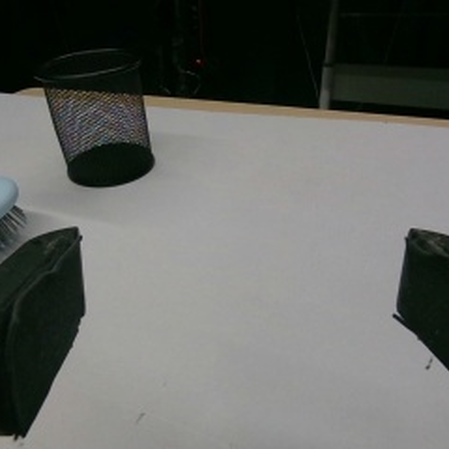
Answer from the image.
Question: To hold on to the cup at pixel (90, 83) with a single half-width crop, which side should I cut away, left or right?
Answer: right

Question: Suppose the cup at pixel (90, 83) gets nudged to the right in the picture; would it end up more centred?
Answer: yes

